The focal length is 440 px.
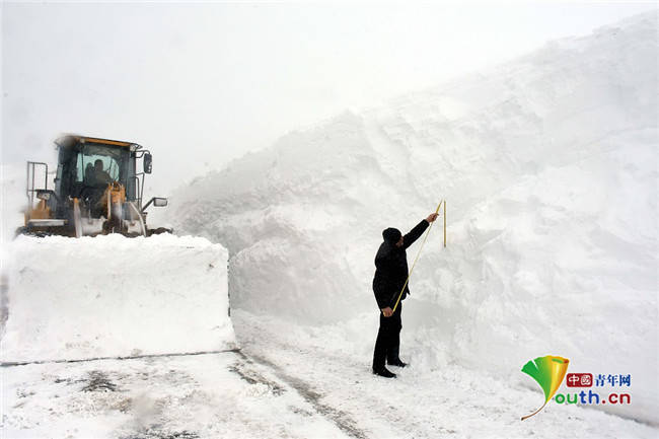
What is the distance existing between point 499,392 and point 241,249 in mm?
6361

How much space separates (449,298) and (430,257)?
100cm

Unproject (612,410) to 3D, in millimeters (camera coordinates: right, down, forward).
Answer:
(2340, 1574, 3635)

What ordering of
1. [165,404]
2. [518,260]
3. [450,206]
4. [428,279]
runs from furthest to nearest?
1. [450,206]
2. [428,279]
3. [518,260]
4. [165,404]

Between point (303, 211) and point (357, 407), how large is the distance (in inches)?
211

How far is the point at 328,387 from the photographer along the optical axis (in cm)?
427

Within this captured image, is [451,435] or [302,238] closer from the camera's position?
[451,435]

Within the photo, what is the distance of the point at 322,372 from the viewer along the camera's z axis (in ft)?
15.8

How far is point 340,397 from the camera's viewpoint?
13.0 ft

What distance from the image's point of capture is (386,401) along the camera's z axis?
3.91 meters

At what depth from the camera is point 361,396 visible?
4.02 m

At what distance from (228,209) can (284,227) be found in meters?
2.42

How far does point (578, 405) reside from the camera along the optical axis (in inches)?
150

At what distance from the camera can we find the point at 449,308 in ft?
18.4

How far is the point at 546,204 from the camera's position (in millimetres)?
5711

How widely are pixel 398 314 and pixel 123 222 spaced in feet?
14.9

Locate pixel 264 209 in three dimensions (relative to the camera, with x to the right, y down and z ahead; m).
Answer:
(-1.43, -0.22, 9.63)

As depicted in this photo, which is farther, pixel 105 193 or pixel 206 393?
pixel 105 193

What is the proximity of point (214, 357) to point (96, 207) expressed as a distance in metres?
3.71

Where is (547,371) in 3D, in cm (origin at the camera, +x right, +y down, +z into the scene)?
(212, 147, 426)

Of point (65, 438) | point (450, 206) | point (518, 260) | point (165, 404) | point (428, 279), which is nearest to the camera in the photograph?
point (65, 438)

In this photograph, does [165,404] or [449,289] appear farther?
[449,289]

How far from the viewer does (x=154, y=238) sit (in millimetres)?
5586
